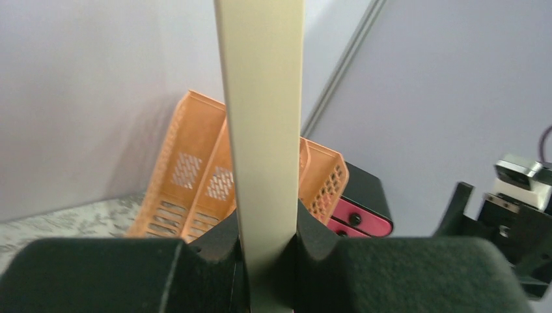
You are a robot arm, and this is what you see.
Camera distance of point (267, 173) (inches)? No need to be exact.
3
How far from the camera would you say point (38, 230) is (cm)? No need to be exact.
47
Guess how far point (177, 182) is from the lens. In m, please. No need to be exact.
0.62
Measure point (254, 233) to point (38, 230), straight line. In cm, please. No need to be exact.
57
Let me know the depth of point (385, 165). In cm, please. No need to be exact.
90
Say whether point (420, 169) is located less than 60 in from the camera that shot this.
Yes
